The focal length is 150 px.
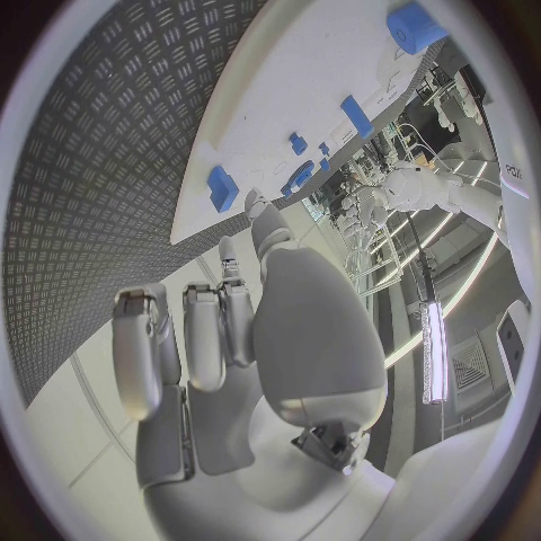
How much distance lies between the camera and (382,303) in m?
2.575

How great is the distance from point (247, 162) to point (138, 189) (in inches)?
3.81

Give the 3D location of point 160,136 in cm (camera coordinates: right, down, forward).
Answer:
(-5.8, -6.0, 6.1)

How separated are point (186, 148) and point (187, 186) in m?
0.027

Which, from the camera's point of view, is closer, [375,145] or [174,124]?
[174,124]

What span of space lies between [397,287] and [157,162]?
3.758 m

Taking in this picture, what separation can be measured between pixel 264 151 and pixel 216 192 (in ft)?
0.192

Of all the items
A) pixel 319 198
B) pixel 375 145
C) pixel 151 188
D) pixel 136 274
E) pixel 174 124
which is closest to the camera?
pixel 174 124

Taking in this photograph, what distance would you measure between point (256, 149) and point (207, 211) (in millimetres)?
85

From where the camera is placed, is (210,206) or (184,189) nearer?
(184,189)

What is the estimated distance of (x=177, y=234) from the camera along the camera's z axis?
15.5cm

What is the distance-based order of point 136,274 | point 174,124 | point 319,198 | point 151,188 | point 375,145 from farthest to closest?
point 319,198
point 375,145
point 136,274
point 151,188
point 174,124

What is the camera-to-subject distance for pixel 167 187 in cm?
9.6

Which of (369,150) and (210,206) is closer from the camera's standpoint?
(210,206)

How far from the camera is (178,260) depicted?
0.236 metres

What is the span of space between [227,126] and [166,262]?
0.187 m

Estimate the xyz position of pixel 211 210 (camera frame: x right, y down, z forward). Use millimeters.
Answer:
(-65, -59, 173)

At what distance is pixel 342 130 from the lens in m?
0.191

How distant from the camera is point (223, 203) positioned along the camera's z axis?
11.2 cm

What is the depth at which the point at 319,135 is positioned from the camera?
177 millimetres

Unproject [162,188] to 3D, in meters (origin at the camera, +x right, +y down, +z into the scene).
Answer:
(-0.077, -0.049, 0.093)

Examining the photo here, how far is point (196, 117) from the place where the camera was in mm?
68

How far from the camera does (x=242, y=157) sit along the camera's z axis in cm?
11.8
